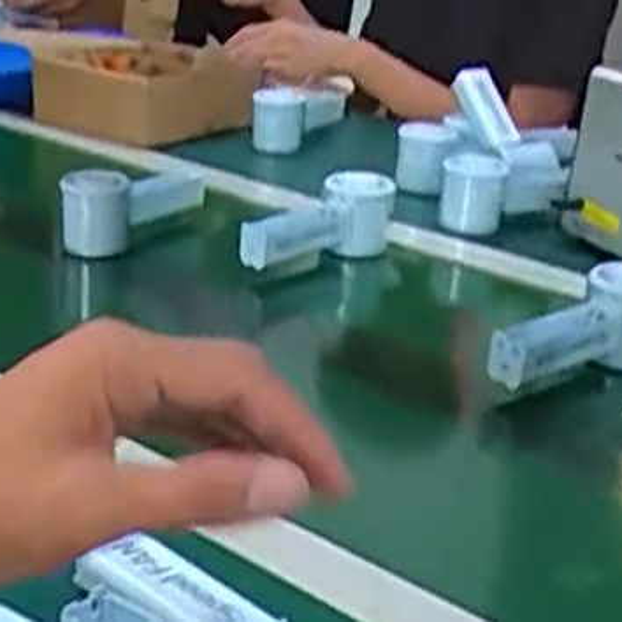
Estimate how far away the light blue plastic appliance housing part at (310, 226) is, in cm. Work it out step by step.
Edge pixels: (241, 228), (392, 210)
Physical size ~ 12.4 cm
Size in pixels = sqrt((392 - 241)**2 + (228 - 210)**2) = 152 px
Focal length ~ 1170 px
Distance = focal length * physical size / size in pixels = 1170 * 12.4 / 152 = 95.4 cm
